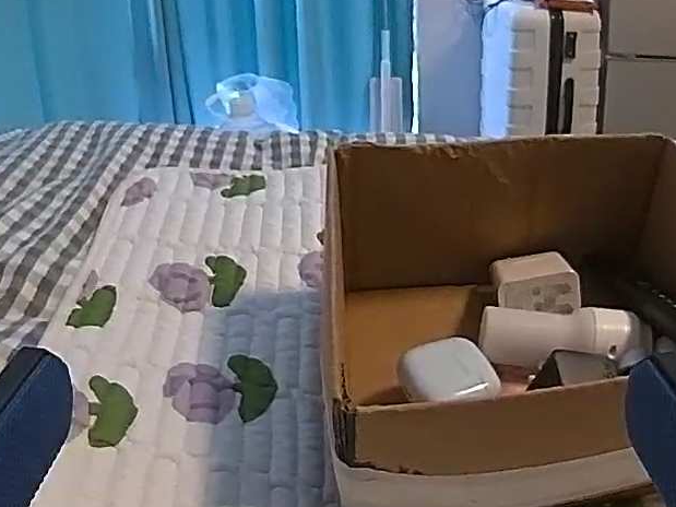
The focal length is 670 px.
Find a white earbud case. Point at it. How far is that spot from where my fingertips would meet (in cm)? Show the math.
Where the fingertips would meet: pixel (346, 338), depth ≈ 13.1 cm
White earbud case: pixel (446, 369), depth ≈ 32.5 cm
Forward = object depth - fingertip depth = 32.5 - 13.1 = 19.4 cm
Right of the fingertips ≈ 5.0 cm
Down from the fingertips ≈ 6.9 cm
Total distance = sqrt(forward^2 + right^2 + down^2) = sqrt(19.4^2 + 5.0^2 + 6.9^2) = 21.2 cm
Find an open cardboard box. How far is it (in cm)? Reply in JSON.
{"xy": [360, 245], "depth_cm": 40.6}
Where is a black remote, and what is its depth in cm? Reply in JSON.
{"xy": [674, 304], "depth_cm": 35.0}
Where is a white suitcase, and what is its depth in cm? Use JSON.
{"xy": [537, 70], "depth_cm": 172.2}
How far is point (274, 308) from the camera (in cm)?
40.7
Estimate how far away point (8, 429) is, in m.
0.079
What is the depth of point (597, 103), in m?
1.774
